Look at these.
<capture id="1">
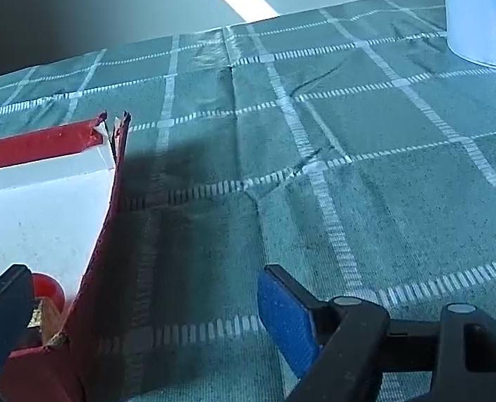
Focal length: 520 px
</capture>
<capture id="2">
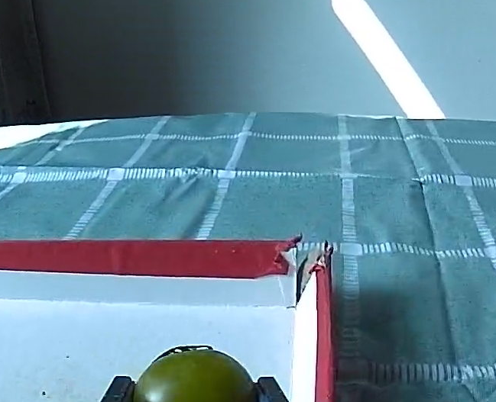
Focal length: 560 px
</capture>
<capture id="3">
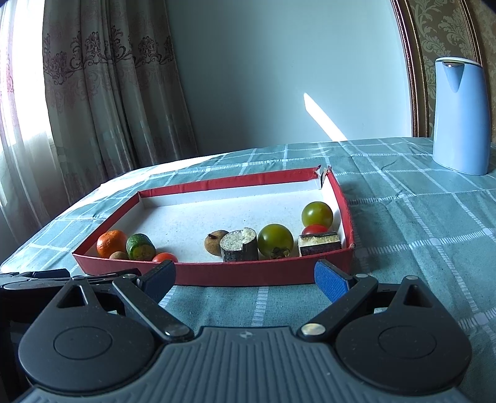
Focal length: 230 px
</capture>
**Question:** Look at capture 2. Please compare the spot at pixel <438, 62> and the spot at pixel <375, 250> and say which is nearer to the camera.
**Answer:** The spot at pixel <375, 250>

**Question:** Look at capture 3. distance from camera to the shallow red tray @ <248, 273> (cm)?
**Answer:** 18.1 centimetres

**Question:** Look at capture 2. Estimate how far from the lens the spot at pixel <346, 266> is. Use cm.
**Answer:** 31.3 centimetres

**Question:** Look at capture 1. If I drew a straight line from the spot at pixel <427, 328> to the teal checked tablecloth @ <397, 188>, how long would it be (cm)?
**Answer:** 17.2 centimetres

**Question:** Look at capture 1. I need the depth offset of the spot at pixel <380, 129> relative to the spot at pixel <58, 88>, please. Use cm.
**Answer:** -18.5 centimetres

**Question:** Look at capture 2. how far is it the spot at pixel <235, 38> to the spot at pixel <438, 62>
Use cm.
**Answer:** 39.4 centimetres

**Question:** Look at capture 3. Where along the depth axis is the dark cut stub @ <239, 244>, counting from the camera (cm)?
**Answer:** 20.5 centimetres

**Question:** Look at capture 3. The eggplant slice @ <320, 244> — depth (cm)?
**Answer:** 17.7 centimetres

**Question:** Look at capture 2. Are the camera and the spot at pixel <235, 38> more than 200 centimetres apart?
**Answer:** No

